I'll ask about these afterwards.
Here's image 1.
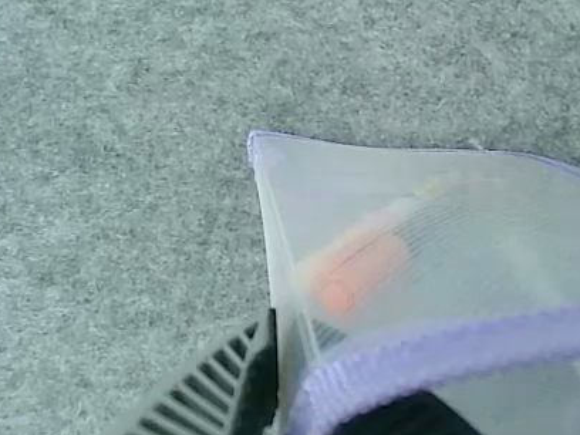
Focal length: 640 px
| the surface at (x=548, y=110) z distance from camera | 30.1 centimeters |
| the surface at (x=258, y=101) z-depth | 30.6 centimeters |
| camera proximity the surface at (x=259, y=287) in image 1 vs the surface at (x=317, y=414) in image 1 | the surface at (x=317, y=414) in image 1 |
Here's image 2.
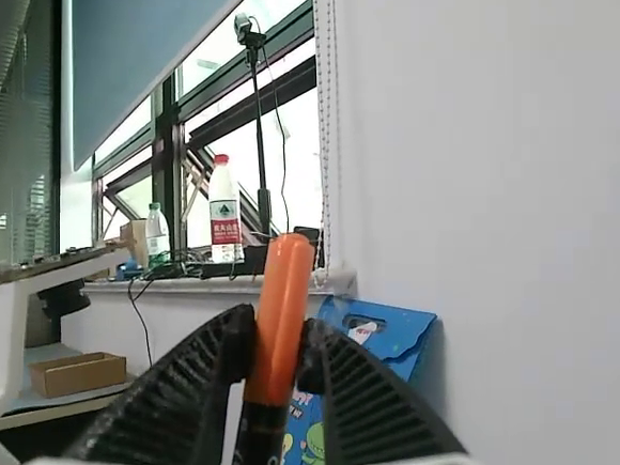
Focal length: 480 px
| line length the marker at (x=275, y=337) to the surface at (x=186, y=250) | 165.6 centimeters |
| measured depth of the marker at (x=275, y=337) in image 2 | 12.3 centimeters |
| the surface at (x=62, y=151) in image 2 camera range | 278.3 centimeters |
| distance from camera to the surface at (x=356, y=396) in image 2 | 9.6 centimeters |
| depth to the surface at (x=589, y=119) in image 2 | 43.3 centimeters |
